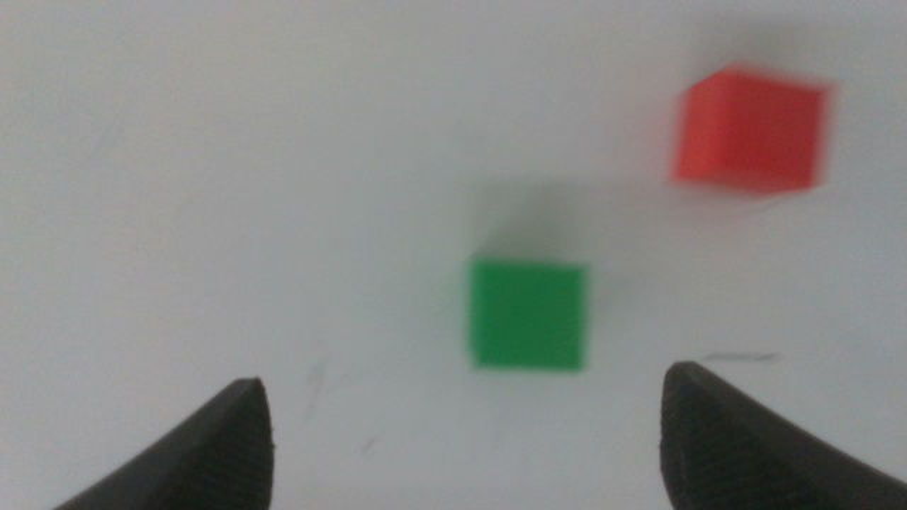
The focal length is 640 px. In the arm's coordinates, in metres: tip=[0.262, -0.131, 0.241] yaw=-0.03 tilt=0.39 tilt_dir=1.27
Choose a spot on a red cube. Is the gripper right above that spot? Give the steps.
Red cube: at (754, 112)
Spot straight below the gripper: (421, 321)
Offset right in the picture ≈ 0.141 m
Offset up in the picture ≈ 0.090 m
Picture right, in the arm's axes = (cos(yaw), sin(yaw)) = (cos(-0.03), sin(-0.03)) = (1.000, -0.030)
Picture up, in the arm's axes = (-sin(yaw), cos(yaw)) = (0.030, 1.000)
Move = offset right * picture right + offset up * picture up = 0.141 * (1.000, -0.030) + 0.090 * (0.030, 1.000) = (0.144, 0.086) m
Goal = tip + move = (0.262, -0.131) + (0.144, 0.086) = (0.406, -0.045) m
Length of the move = sqrt(0.144^2 + 0.086^2) = 0.168 m
Lined up (within 0.02 m)? 0.168 >= 0.02, so no
